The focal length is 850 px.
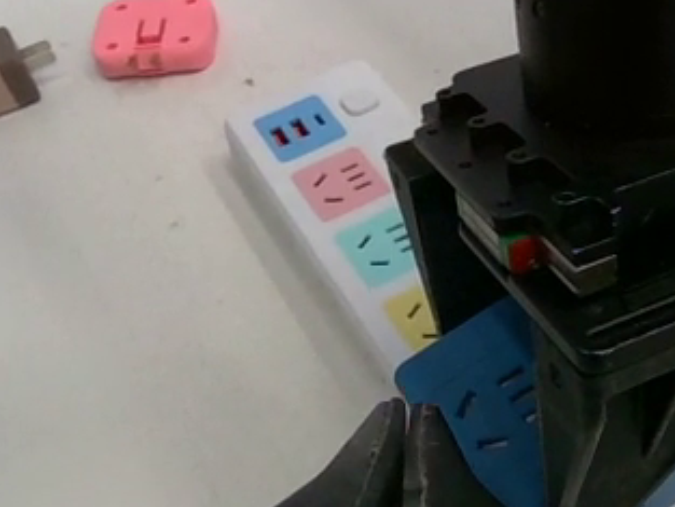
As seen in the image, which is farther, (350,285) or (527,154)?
(350,285)

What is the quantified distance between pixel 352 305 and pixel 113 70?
234 mm

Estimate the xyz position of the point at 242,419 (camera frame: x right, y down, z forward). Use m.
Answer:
(-0.037, 0.067, 0.340)

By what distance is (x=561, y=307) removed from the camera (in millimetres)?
154

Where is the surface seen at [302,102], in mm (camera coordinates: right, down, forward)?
(-15, -71, 414)

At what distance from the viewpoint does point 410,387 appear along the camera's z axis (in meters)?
0.223

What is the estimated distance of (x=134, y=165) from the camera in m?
0.448

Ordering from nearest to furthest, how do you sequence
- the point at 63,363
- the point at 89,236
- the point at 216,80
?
the point at 63,363, the point at 89,236, the point at 216,80

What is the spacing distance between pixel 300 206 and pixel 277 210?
19mm

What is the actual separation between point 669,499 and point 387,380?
0.445 feet

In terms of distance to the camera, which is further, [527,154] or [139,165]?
[139,165]

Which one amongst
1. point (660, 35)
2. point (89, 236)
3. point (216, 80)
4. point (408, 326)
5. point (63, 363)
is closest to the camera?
point (660, 35)

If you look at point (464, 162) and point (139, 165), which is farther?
point (139, 165)

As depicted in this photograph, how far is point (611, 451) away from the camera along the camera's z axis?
174 mm

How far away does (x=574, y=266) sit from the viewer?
149 millimetres

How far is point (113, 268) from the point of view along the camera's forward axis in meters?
0.403

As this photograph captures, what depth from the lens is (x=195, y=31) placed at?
0.489m

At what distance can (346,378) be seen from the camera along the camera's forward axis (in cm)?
34.5

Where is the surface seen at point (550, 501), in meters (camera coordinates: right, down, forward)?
(0.050, 0.058, 0.190)

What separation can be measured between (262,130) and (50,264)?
0.116 meters

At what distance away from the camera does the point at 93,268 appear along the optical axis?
405 mm

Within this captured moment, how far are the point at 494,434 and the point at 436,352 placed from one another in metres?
0.029

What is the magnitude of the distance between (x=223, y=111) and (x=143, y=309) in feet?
0.428
